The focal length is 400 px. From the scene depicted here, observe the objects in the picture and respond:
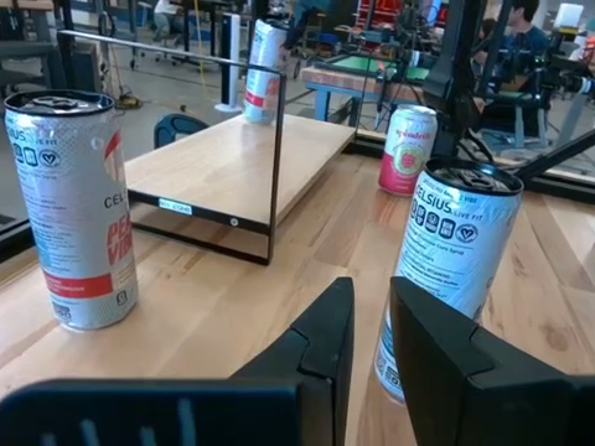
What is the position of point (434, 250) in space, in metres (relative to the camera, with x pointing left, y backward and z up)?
(-0.075, -0.213, -0.015)

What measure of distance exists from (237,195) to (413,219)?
0.786 feet

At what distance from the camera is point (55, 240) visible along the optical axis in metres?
0.27

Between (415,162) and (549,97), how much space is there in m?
1.46

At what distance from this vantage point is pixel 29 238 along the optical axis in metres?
0.39

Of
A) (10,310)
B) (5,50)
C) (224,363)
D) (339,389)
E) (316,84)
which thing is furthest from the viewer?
(5,50)

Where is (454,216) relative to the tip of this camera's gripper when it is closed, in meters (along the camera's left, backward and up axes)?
(-0.060, -0.093, 0.024)

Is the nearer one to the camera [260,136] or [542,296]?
[542,296]

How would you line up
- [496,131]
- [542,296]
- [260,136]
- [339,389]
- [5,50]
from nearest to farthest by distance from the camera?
[339,389] < [542,296] < [260,136] < [496,131] < [5,50]

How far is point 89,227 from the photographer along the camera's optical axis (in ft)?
0.87

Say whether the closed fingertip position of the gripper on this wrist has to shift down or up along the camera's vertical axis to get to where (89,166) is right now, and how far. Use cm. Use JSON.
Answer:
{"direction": "up", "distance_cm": 5.3}

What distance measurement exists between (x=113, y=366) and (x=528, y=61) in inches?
83.63

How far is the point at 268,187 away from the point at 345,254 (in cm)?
11.3

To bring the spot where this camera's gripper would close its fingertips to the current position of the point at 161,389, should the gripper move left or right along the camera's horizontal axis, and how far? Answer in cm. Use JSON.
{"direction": "left", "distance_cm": 3.3}

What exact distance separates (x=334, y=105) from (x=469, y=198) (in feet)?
6.52

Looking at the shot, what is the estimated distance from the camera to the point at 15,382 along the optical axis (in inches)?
10.34

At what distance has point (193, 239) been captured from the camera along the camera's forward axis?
425mm

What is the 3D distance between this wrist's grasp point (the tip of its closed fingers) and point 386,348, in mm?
185

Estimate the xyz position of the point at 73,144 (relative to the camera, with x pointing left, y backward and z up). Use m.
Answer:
(0.125, -0.239, 0.044)

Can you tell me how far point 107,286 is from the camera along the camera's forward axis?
292mm

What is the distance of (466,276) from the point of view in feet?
0.69

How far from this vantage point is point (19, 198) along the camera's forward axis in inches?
87.45

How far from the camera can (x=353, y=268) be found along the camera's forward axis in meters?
0.41

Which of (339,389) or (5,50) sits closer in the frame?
(339,389)

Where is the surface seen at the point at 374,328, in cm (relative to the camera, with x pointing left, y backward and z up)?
(-6.5, -33.0, -8.9)

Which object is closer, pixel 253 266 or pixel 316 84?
pixel 253 266

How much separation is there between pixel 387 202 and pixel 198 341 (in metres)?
0.35
